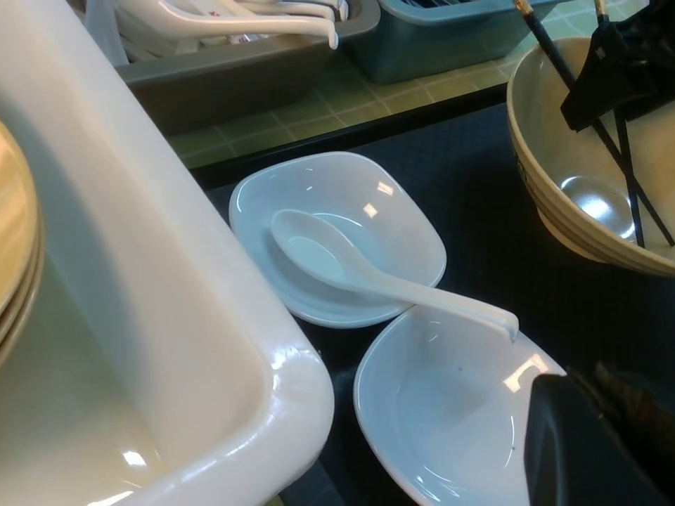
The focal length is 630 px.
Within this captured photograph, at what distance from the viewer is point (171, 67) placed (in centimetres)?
36.2

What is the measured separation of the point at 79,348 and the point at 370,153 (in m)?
0.248

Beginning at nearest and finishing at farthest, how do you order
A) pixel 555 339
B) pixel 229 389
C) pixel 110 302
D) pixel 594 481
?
pixel 594 481 → pixel 229 389 → pixel 110 302 → pixel 555 339

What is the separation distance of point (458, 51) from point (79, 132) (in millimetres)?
367

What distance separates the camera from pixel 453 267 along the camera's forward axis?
1.424ft

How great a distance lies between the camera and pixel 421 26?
18.47 inches

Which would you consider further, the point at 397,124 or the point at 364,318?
the point at 397,124

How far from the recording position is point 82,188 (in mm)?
284

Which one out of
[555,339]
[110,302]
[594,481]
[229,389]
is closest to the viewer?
[594,481]

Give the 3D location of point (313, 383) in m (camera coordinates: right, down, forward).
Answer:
(-0.008, 0.042, 0.206)

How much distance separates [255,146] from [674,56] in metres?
0.277

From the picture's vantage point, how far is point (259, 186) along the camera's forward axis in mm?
408

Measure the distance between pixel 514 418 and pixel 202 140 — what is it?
10.96 inches

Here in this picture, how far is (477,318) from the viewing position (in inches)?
14.02

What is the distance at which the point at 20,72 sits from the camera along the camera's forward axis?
11.72 inches

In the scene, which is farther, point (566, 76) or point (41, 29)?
point (566, 76)

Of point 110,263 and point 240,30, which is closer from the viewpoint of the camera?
point 110,263

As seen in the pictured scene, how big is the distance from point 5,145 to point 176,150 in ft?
0.531

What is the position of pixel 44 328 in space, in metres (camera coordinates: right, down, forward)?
(-0.156, 0.040, 0.343)

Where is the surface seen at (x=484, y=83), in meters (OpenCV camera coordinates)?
(0.131, -0.152, 0.570)

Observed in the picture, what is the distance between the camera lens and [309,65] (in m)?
0.430

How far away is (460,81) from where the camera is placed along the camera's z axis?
1.854 ft

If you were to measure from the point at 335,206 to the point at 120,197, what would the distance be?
19.5cm
